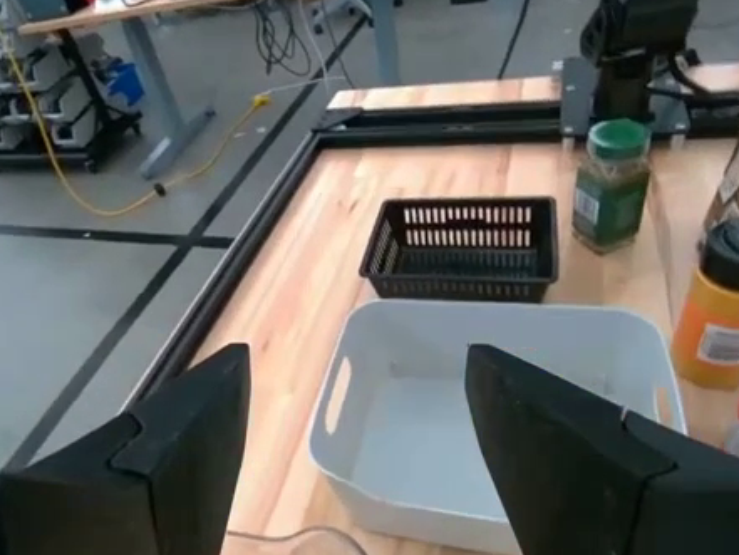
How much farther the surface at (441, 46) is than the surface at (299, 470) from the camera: 2.82 metres.
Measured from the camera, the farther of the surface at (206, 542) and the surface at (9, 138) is the surface at (9, 138).
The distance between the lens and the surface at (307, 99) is 2.97 metres.
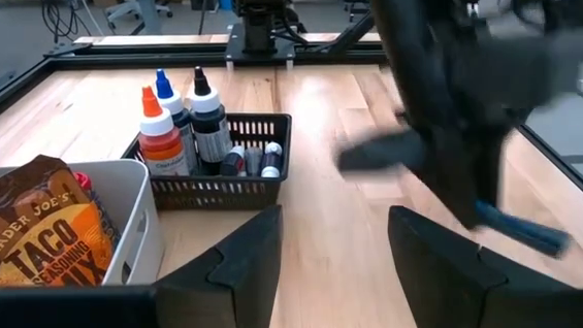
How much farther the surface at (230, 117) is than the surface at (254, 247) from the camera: 0.30 metres.
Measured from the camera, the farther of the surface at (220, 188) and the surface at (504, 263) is the surface at (220, 188).
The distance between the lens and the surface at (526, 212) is 0.32 metres.
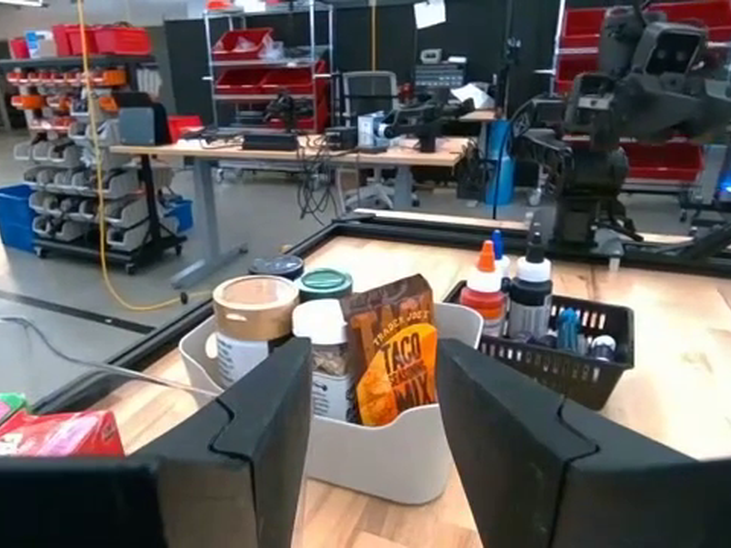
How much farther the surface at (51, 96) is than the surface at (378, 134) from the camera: 0.57 metres.
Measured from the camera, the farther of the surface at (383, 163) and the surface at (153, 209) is the surface at (153, 209).
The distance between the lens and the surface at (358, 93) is 3.72 metres.
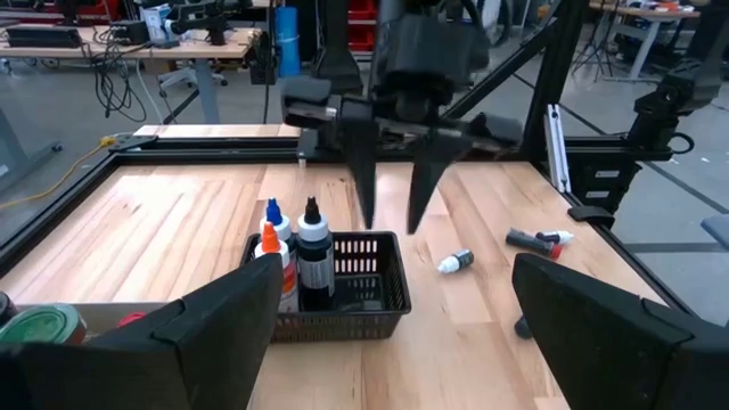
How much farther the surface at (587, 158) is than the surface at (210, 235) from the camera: 0.20 metres.
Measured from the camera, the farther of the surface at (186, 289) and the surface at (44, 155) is the surface at (44, 155).
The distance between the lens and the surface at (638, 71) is 4.09 metres.
